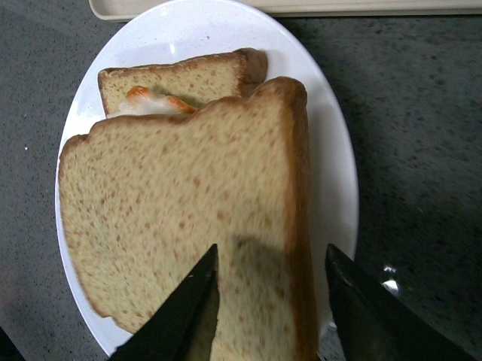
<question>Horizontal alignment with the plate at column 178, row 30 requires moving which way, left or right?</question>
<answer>left</answer>
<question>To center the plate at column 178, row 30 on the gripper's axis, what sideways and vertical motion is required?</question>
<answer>left: 0.043 m, up: 0.061 m</answer>
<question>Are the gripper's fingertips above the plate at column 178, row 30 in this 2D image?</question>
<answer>no</answer>
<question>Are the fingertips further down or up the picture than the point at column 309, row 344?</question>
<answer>up</answer>
